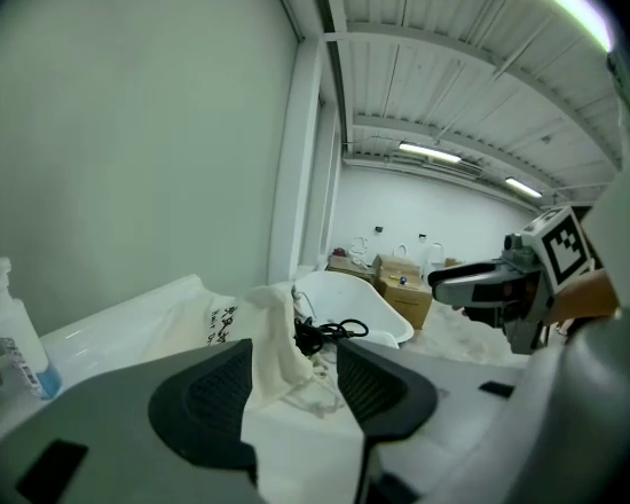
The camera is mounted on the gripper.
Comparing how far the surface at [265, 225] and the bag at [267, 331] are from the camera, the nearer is the bag at [267, 331].
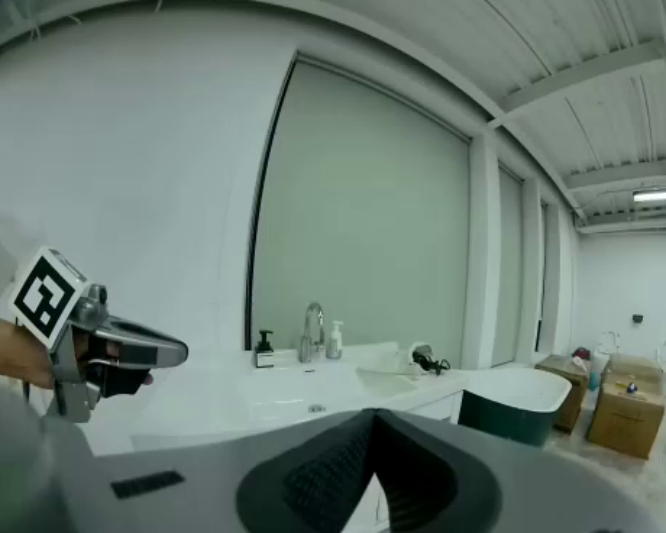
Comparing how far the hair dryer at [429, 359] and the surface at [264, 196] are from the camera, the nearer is the hair dryer at [429, 359].
